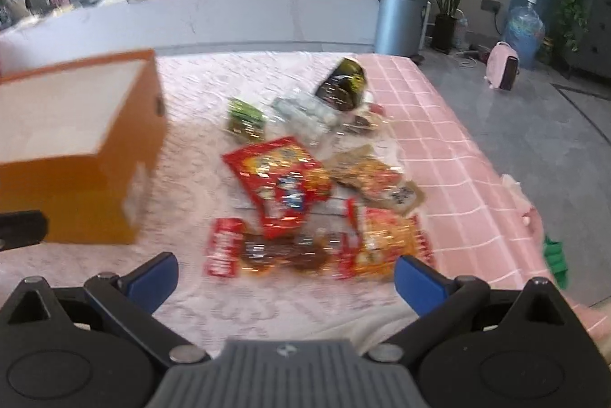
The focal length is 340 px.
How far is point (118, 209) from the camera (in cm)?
27.4
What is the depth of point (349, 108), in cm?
45.2
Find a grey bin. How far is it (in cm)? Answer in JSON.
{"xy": [401, 18], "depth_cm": 147.0}
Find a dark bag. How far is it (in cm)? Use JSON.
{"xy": [342, 84], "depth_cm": 44.7}
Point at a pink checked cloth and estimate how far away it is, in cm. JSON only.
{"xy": [451, 152], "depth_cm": 42.6}
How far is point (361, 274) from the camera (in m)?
0.268
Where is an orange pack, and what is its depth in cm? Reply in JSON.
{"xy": [388, 242], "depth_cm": 26.9}
